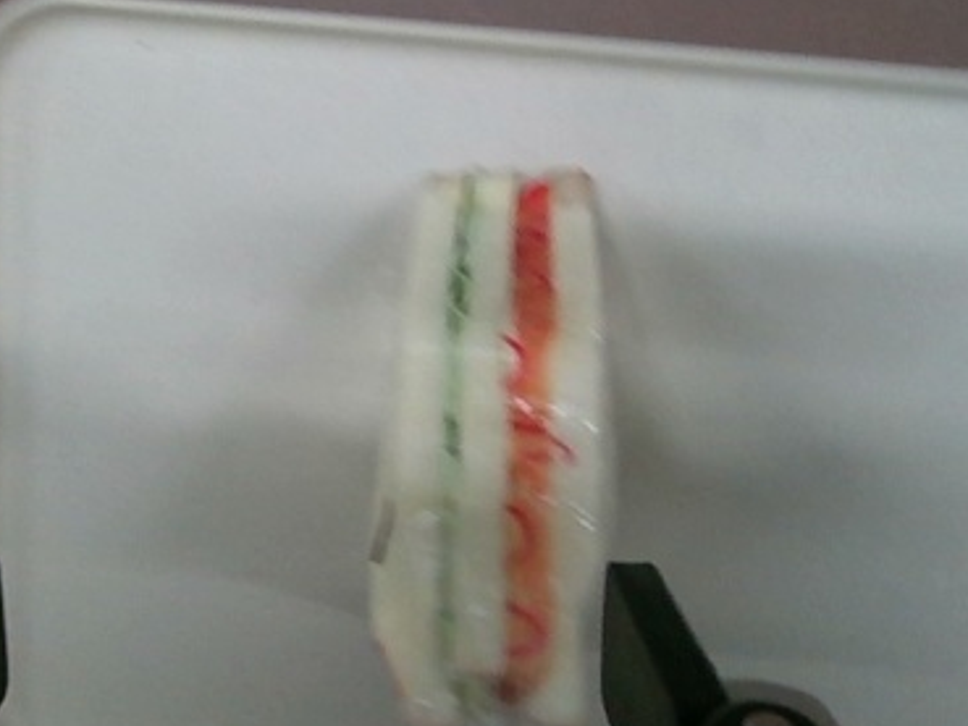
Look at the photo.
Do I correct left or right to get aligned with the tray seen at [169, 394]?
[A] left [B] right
A
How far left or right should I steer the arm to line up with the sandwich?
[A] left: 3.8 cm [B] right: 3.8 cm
B
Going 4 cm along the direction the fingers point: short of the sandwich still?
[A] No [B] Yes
B
